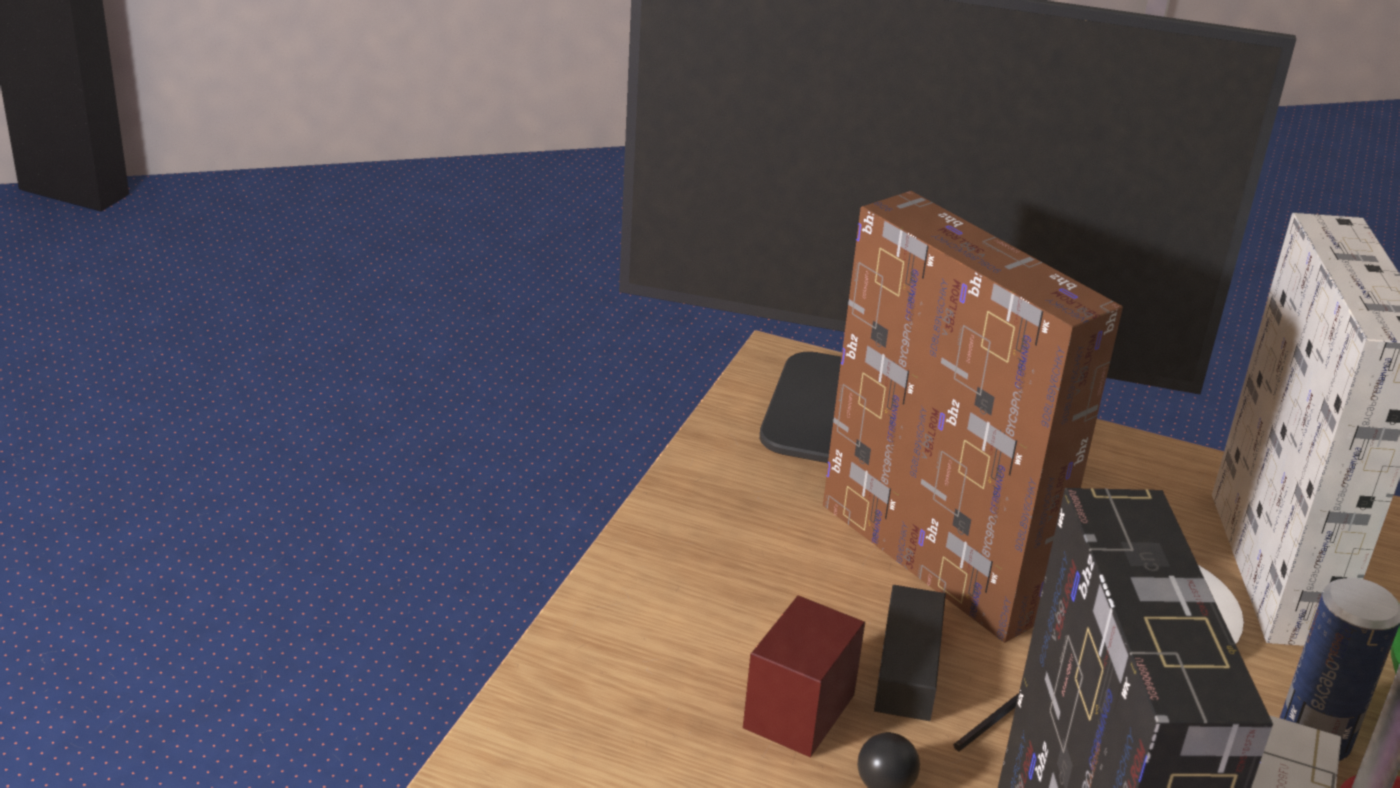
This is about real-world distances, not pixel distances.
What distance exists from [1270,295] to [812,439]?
404 mm

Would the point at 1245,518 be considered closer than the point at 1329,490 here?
No

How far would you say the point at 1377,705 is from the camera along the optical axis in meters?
1.250

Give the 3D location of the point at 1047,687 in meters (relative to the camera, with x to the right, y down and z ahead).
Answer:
(0.203, 0.171, 0.973)

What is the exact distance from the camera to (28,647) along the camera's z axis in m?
2.116

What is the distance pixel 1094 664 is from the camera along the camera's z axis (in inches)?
34.95

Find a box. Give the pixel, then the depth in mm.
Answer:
[1315,424], 1232 mm

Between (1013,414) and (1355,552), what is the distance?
0.291 m

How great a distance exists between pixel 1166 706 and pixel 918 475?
0.513 m

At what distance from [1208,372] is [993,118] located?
1653 mm

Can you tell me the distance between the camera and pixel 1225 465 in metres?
1.433

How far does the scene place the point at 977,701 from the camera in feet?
4.025

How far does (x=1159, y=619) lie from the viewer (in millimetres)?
855

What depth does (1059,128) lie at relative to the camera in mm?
1341

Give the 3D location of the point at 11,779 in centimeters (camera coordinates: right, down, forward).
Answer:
(-79.8, 44.7, 193.1)

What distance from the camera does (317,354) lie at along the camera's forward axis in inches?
107.70

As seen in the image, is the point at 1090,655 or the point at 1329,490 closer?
the point at 1090,655

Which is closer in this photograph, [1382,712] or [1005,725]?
[1382,712]
